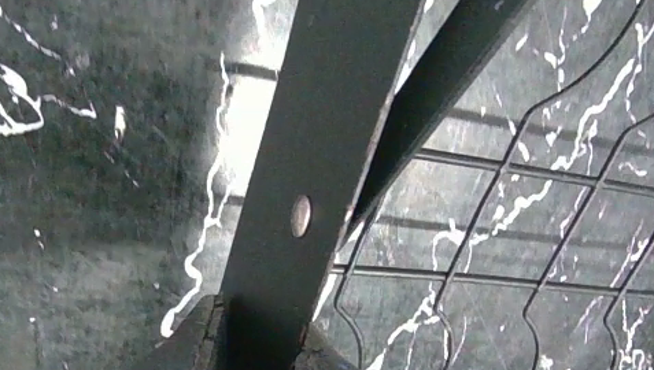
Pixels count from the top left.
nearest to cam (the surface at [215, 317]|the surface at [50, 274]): The surface at [215, 317]
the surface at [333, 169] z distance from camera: 0.106 m
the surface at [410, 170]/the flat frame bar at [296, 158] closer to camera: The flat frame bar at [296, 158]
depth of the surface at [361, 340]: 0.213 m
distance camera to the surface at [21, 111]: 0.143 m
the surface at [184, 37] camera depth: 0.150 m
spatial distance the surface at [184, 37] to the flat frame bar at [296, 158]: 0.056 m
